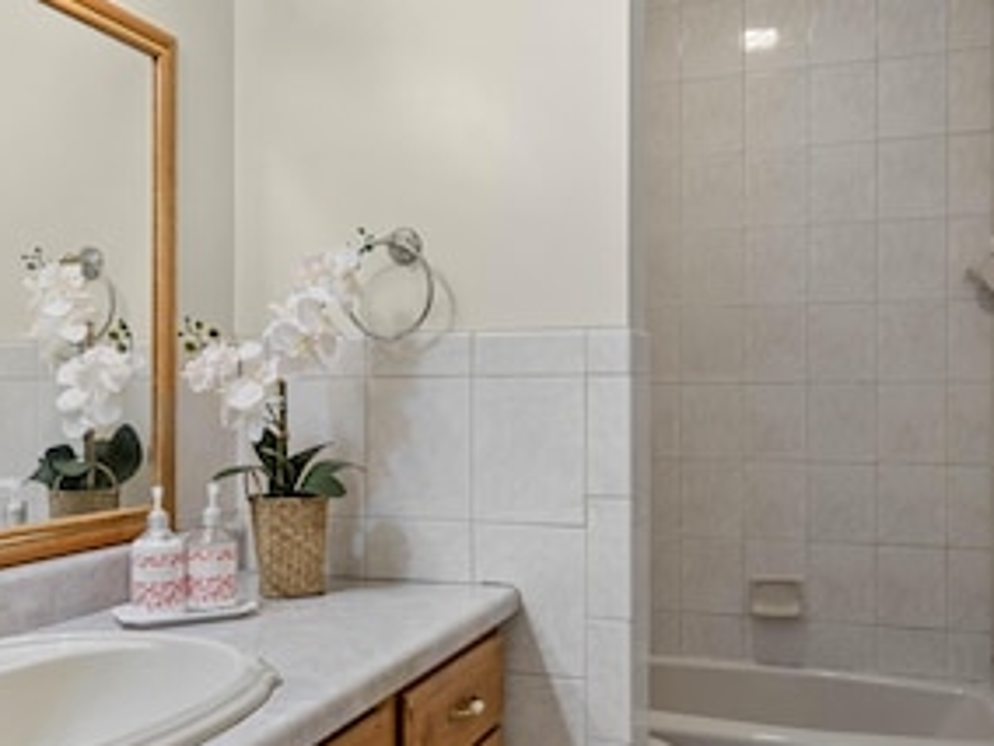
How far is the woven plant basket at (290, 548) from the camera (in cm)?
153.8
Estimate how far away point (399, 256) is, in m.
1.69
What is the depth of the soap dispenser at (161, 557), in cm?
139.6
